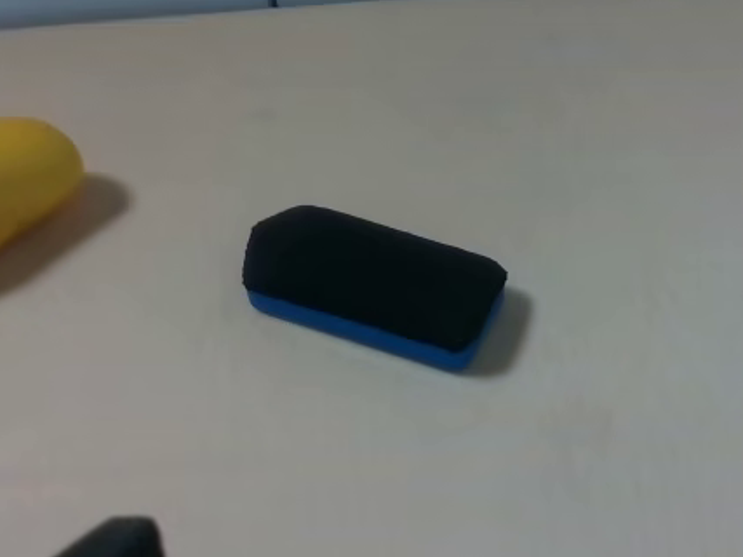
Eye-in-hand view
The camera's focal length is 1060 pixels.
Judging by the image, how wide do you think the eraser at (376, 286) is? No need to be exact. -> Just about 58 mm.
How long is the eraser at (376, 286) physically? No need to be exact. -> Around 119 mm, longest side.
